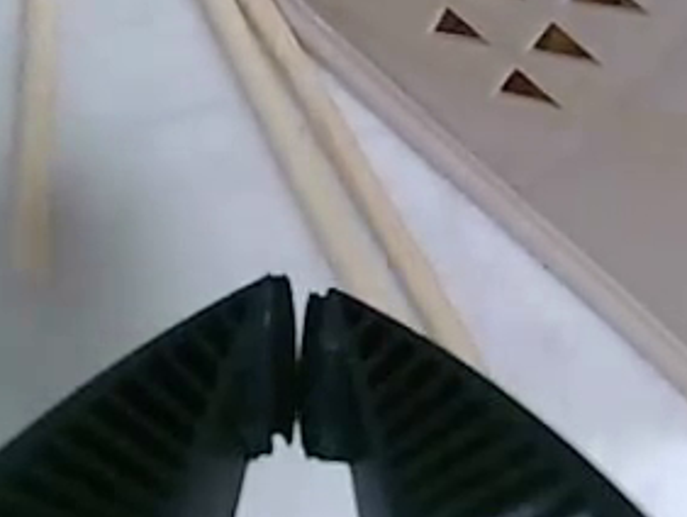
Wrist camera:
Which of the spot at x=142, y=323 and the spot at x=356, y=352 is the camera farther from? The spot at x=142, y=323
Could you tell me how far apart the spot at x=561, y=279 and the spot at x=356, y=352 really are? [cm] 10.8 cm
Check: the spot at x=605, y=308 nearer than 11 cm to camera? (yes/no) No
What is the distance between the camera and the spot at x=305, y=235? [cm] 21.4 cm
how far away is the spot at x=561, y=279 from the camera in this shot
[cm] 22.3 cm
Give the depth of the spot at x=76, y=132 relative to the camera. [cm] 21.0 cm
